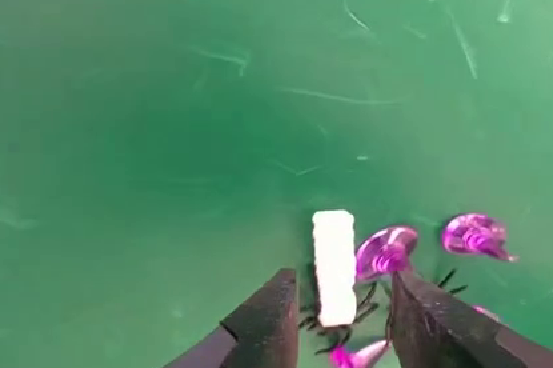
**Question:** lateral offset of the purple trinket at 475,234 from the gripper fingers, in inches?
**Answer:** 2 in to the right

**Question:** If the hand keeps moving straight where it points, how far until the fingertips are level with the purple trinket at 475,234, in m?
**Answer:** Approximately 0.04 m

